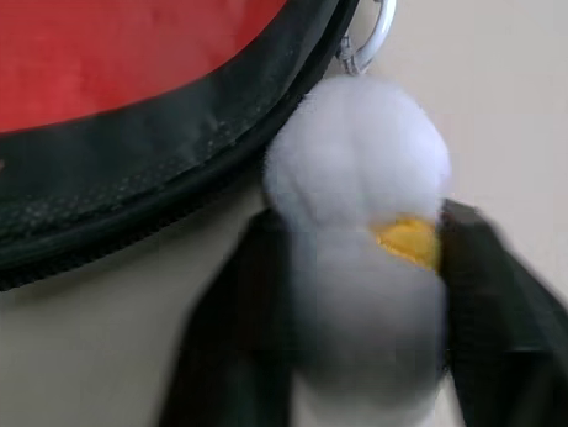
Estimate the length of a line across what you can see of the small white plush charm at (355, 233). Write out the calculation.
Actual size ~ 5.9 cm
Endpoints: (351, 423), (359, 77)
Apparent size = sqrt((359 - 351)**2 + (423 - 77)**2) = 346 px
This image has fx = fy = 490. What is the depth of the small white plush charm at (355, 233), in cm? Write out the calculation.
Distance = focal length * actual size / apparent size = 490 * 5.9 / 346 = 8.4 cm
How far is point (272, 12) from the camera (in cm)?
10.4
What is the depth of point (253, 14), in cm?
10.1
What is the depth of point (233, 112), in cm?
9.4
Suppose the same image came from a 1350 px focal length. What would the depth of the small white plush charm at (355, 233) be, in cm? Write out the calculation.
Distance = focal length * actual size / apparent size = 1350 * 5.9 / 346 = 23.0 cm
